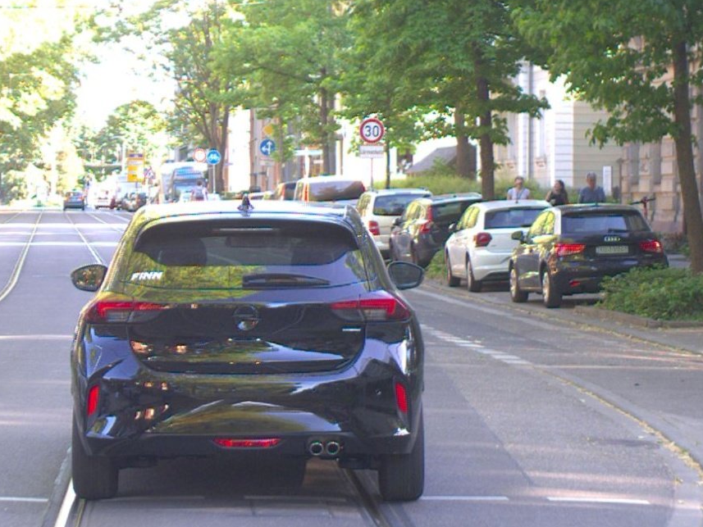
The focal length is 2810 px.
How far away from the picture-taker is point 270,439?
12.6 m

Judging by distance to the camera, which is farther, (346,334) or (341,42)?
(341,42)

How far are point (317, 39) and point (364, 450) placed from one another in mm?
65503

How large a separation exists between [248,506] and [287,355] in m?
0.87

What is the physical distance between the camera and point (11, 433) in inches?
655

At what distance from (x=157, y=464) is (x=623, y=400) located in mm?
8057

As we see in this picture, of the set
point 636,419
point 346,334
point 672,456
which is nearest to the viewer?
point 346,334

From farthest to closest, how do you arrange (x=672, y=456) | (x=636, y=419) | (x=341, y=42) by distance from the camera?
1. (x=341, y=42)
2. (x=636, y=419)
3. (x=672, y=456)

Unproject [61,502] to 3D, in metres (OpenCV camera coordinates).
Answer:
(-1.37, 1.12, 13.26)

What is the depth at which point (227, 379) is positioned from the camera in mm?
12628

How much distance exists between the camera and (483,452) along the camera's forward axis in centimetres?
1596

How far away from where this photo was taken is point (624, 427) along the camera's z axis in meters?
18.2

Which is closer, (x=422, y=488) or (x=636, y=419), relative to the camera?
(x=422, y=488)

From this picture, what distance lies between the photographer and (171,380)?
41.8ft

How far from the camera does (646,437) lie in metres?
17.7

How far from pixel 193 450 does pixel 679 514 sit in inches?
94.1

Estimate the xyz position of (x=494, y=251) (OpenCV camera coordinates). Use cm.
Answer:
(229, -20, 4550)

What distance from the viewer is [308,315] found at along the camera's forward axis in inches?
499

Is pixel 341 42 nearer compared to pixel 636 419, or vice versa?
pixel 636 419

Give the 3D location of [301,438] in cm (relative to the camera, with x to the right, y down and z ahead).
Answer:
(-22, 77, 1259)

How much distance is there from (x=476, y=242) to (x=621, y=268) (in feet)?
29.8

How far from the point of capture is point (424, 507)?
13167mm

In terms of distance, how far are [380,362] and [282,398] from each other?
47cm
